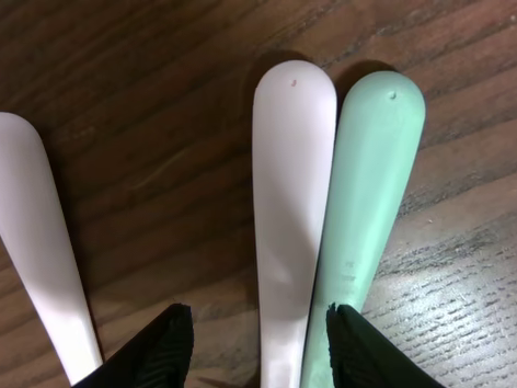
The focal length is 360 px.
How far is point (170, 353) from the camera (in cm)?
7.7
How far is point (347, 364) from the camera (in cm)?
7.7
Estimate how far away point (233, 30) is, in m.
0.095
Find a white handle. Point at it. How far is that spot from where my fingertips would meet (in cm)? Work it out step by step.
Where the fingertips would meet: at (251, 323), depth ≈ 9.5 cm
White handle: at (6, 151), depth ≈ 10.0 cm
Forward = object depth - fingertip depth = 10.0 - 9.5 = 0.5 cm
Right of the fingertips ≈ -6.9 cm
Down from the fingertips ≈ -4.7 cm
Total distance = sqrt(forward^2 + right^2 + down^2) = sqrt(0.5^2 + (-6.9)^2 + (-4.7)^2) = 8.4 cm
